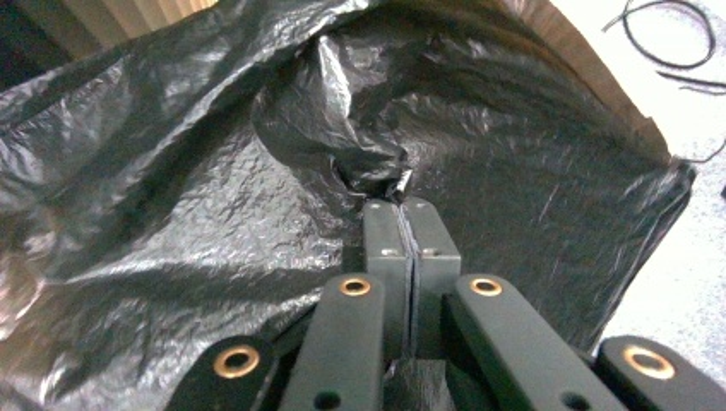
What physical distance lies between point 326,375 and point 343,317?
13mm

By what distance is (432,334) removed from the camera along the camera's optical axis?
0.083m

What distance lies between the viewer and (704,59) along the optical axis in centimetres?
98.1

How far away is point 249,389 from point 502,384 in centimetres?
3.6

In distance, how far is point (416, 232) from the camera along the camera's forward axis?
9.1cm

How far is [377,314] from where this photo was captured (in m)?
0.065

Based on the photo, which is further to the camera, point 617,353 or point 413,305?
point 413,305

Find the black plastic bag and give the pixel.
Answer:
(214, 197)

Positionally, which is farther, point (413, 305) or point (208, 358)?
point (413, 305)

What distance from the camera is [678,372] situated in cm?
5.4

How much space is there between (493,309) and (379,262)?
0.082ft

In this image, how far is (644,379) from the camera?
2.07 inches

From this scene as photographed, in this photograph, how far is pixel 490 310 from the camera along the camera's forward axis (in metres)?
0.066

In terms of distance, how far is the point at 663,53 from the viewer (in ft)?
3.214

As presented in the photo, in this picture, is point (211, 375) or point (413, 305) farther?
point (413, 305)

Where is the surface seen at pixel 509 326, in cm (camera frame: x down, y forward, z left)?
(2.0, 6.2, -2.5)

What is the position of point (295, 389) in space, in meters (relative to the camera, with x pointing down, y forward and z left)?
(0.025, 0.050, 0.009)
